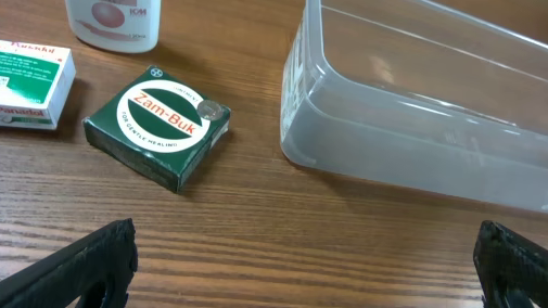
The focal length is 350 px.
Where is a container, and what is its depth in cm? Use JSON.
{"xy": [504, 107], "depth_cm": 39.6}
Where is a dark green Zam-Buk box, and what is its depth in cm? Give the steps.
Position in the image: (158, 127)
Endpoints: (113, 98), (206, 153)
Size in pixels = √((206 - 113)² + (153 - 98)²) = 108 px
Actual size ≈ 6.5 cm
Distance from the camera = focal length · actual size / size in pixels = 350 · 6.5 / 108 = 21.1 cm
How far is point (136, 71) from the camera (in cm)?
26.7
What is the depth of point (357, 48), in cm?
32.4
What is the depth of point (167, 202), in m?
0.216
